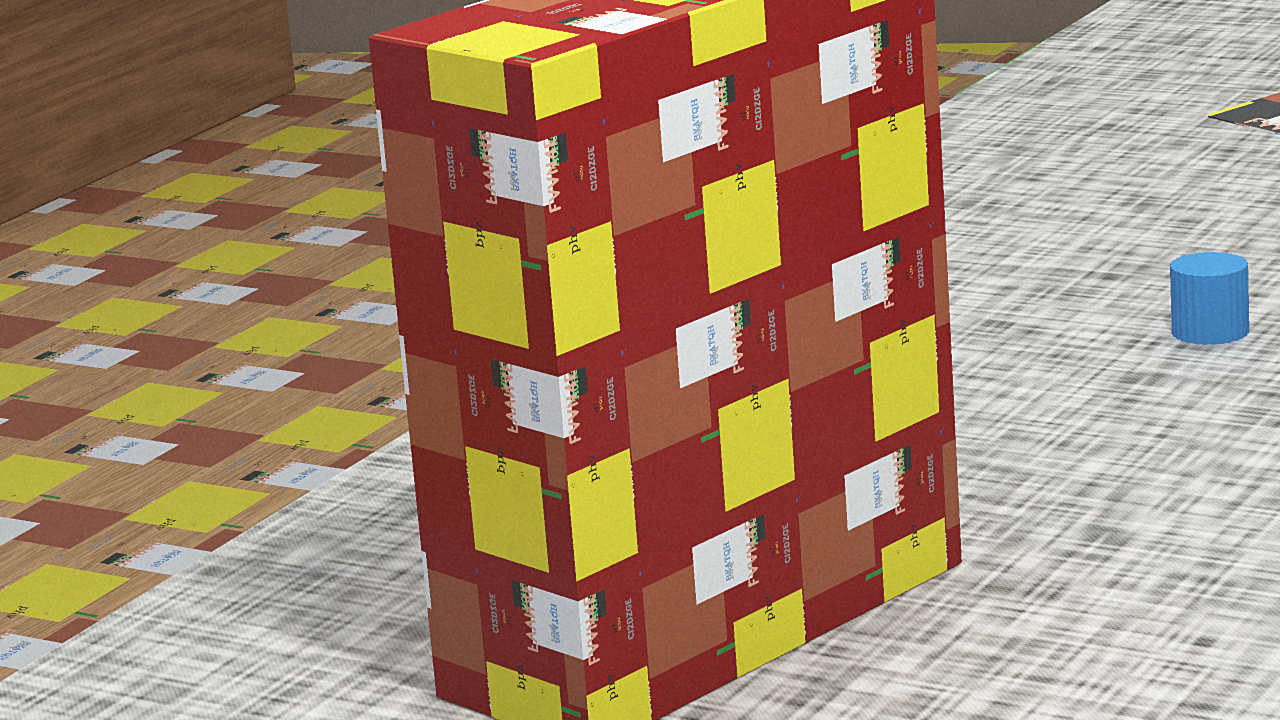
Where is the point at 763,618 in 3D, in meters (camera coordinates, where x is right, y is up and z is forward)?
(0.036, -0.076, 1.058)

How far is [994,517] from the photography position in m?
1.157

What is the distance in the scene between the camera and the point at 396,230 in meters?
1.007

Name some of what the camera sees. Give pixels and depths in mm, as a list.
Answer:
- cap [1209,298]: 1290 mm

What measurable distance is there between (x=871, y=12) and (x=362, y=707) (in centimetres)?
25.1

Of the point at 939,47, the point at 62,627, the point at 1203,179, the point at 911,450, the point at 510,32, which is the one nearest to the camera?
the point at 510,32

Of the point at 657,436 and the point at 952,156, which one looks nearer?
the point at 657,436

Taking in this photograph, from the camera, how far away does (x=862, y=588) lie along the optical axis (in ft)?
3.574

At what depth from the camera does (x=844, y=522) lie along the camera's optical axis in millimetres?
1077

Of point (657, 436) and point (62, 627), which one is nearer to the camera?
point (657, 436)

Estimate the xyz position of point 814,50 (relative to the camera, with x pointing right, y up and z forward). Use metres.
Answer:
(0.050, 0.088, 1.028)

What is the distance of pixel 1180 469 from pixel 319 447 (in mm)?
2030

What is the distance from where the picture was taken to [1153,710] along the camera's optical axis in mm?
1015

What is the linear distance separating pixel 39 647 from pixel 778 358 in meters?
1.834

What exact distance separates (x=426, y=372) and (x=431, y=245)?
1.56 inches

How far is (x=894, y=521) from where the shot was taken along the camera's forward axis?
1095 millimetres

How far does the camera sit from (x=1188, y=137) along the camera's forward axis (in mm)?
1542

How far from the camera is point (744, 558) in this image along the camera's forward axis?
1.047 m
